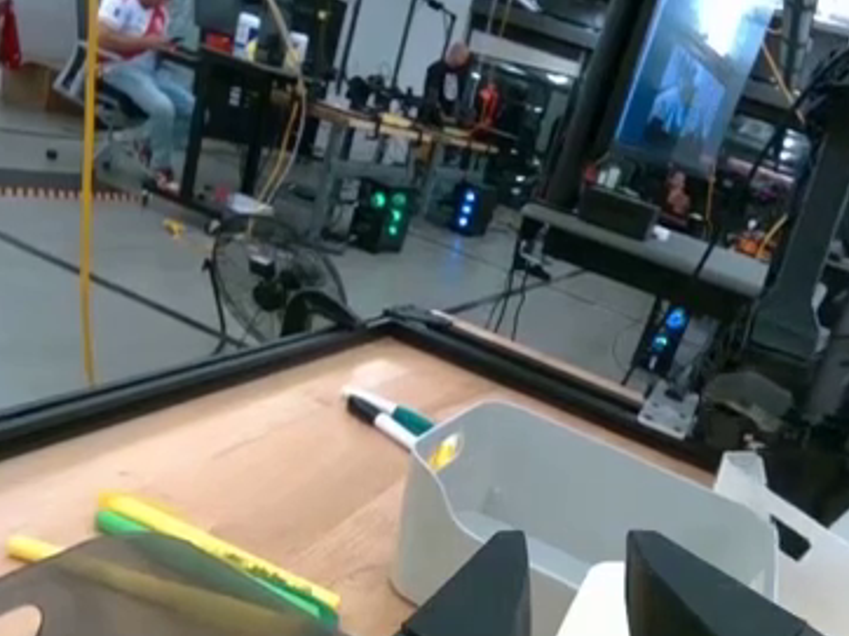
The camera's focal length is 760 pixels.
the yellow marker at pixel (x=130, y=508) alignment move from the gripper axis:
7.8 in to the left and 4.5 in down.
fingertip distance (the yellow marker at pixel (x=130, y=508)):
13.4 in.
